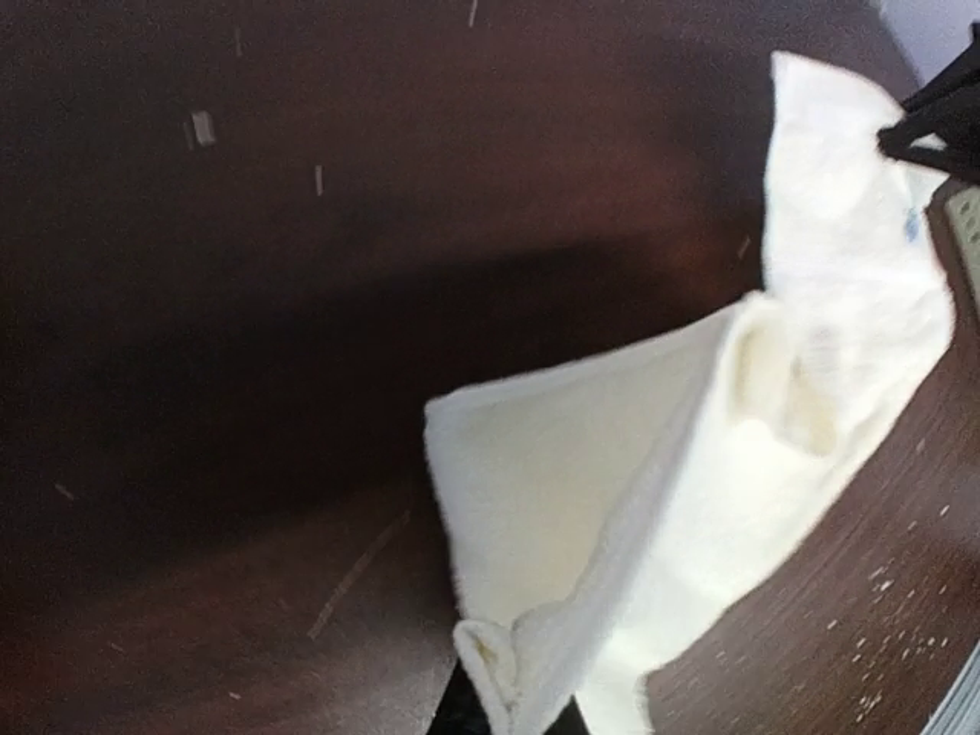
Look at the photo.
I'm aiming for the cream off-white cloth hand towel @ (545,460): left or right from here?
Right.
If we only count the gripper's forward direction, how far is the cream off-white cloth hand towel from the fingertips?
About 9.5 cm.
